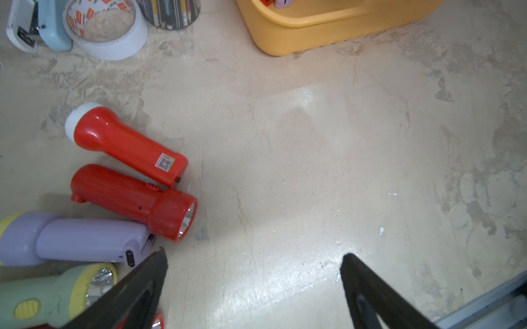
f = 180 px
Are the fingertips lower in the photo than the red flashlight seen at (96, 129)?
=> Yes
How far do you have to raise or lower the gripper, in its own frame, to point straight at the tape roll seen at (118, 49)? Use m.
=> 0.100 m up
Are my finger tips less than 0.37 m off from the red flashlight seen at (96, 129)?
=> Yes
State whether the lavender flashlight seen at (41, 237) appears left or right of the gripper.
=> Left
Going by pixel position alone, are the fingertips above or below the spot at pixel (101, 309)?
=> Above
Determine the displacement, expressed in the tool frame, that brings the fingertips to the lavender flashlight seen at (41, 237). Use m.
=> 0.192 m left, 0.044 m down, 0.055 m forward
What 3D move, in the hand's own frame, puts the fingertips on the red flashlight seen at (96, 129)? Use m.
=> 0.163 m left, 0.029 m up, 0.118 m forward
